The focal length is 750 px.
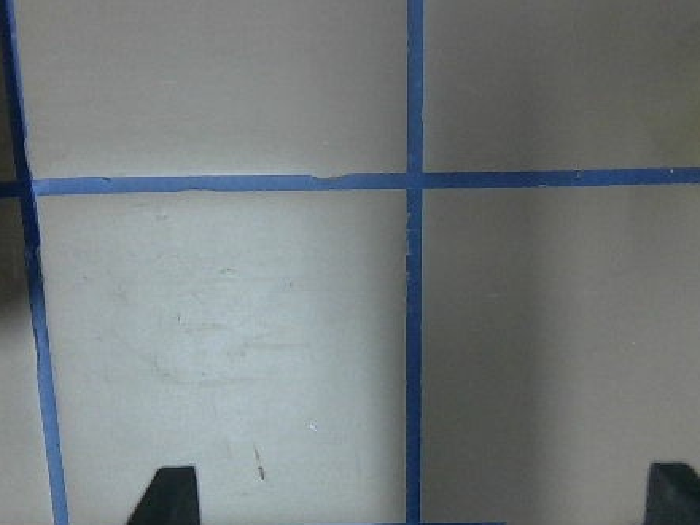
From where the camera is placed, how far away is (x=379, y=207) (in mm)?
463

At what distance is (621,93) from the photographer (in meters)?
0.450

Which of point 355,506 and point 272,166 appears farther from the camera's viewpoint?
point 355,506

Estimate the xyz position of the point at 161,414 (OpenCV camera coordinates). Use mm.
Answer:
(-124, 100, 487)

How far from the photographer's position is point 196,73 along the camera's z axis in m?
0.451

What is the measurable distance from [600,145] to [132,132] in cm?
28.4

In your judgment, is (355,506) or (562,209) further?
(355,506)

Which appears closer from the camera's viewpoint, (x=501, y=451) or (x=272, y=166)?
(x=272, y=166)

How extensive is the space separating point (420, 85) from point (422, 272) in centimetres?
11.4

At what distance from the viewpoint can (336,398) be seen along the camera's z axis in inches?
19.06

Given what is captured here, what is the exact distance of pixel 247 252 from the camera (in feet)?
1.537

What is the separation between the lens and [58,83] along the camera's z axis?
45.3cm

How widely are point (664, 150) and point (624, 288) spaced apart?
8.8 cm

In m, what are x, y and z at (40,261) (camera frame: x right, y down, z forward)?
(-0.193, 0.000, 0.471)

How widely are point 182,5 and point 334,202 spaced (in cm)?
14.5

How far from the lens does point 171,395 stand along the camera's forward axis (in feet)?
1.591

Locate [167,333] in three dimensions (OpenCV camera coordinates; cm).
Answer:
(-11.6, 4.5, 47.8)

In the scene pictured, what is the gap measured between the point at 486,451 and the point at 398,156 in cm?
20.2

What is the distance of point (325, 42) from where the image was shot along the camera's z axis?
44.7 centimetres

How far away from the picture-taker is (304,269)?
0.470 meters

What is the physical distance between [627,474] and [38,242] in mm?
411
